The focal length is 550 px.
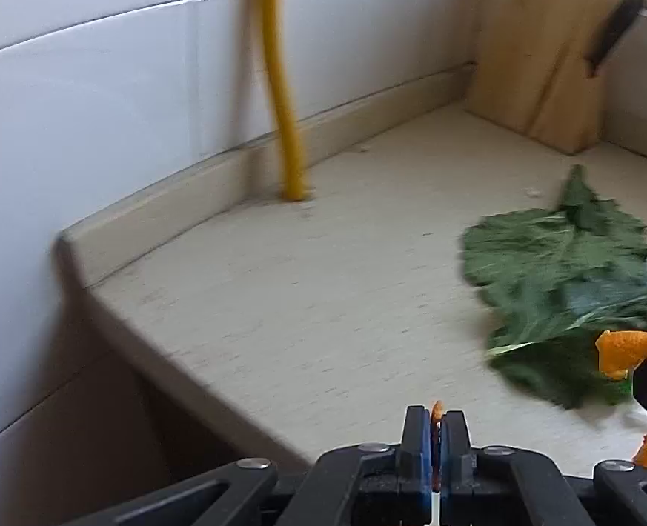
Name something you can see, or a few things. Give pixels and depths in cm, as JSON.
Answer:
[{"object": "beige speckled counter", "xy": [311, 290], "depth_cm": 36.0}]

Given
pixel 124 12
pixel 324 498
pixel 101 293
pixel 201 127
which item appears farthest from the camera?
pixel 201 127

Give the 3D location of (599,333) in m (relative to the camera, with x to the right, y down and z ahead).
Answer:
(0.156, 0.039, 0.285)

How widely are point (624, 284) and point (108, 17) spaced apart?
387 mm

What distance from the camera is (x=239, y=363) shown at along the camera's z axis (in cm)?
30.8

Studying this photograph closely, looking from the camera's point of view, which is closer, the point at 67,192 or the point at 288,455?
the point at 288,455

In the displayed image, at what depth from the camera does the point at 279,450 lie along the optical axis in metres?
0.269

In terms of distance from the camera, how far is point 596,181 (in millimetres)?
507

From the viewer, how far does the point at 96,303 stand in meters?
0.362

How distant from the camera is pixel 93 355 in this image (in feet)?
1.320

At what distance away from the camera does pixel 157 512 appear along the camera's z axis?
0.079 metres

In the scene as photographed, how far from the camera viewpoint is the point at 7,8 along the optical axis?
24.9 centimetres

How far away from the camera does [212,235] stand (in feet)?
1.351

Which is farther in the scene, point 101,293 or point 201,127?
point 201,127

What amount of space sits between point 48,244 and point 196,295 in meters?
0.110

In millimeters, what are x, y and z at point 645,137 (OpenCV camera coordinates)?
(376, -157, 567)

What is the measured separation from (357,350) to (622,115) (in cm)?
48.1

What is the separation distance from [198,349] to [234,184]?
0.165 metres
